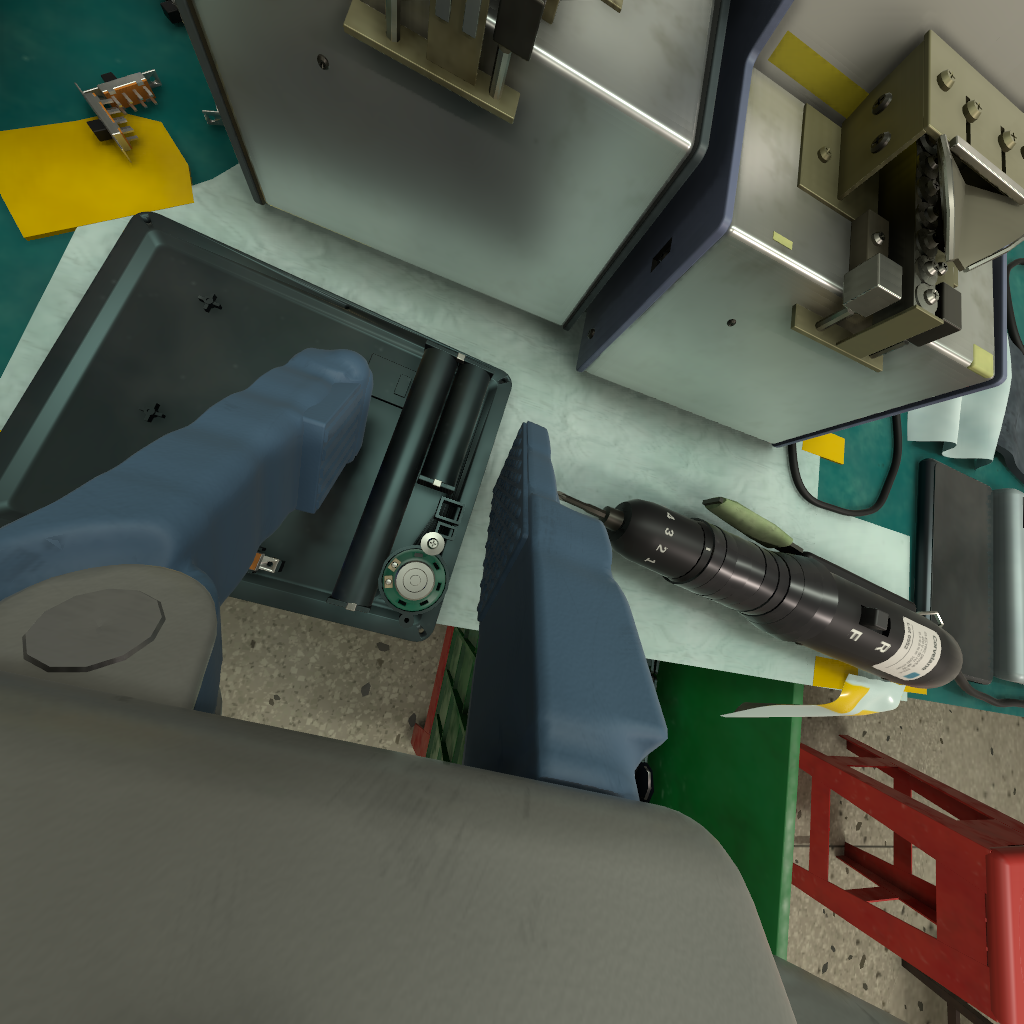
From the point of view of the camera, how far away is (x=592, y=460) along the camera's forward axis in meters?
0.18

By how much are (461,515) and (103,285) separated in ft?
0.47

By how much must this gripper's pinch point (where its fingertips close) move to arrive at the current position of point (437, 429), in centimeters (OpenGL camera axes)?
(-2.8, 1.2, -0.9)

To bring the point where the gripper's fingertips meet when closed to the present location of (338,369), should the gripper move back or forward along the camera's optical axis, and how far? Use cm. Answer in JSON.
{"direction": "back", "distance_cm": 3.7}

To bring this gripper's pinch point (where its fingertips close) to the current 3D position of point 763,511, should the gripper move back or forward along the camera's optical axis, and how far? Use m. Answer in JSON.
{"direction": "forward", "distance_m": 0.066}

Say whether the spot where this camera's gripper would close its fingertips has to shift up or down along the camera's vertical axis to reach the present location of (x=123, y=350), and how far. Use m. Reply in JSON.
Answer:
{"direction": "up", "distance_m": 0.034}

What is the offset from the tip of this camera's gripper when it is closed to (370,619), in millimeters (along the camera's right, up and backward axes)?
(-50, -61, 3)

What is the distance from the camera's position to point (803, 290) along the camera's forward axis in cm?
11.4

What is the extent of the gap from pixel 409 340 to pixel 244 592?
0.11 m

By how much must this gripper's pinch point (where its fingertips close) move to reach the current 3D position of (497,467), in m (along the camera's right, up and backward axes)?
(-0.004, -0.002, -0.023)

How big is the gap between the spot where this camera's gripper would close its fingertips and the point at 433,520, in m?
0.04

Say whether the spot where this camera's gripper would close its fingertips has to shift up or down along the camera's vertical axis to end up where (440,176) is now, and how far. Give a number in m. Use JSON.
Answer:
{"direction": "up", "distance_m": 0.087}

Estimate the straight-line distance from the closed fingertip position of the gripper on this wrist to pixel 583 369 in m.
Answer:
0.07

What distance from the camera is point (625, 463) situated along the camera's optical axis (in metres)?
0.19

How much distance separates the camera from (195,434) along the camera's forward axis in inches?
2.61

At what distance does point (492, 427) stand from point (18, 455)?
0.15 meters

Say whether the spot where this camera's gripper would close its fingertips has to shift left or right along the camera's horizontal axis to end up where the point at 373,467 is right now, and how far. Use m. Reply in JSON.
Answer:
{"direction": "left", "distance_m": 0.052}

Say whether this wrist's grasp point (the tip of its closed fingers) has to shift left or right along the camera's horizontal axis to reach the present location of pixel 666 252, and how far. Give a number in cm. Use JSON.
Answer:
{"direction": "right", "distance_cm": 5.4}

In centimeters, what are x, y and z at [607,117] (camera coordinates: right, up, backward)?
(2.5, 10.2, -9.8)

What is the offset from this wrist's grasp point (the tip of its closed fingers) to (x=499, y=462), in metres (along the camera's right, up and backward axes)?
(-0.003, 0.001, -0.023)
